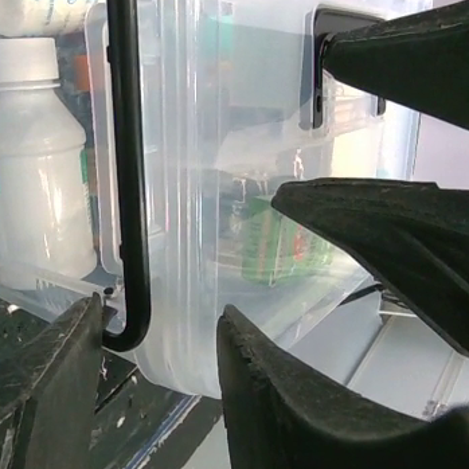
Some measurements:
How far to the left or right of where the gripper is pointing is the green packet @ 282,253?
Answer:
Right 4 centimeters.
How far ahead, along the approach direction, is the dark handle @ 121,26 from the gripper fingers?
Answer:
About 3 centimeters.
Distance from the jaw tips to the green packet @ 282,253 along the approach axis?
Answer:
About 4 centimeters.
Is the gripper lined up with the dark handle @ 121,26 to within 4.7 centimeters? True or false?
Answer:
False.
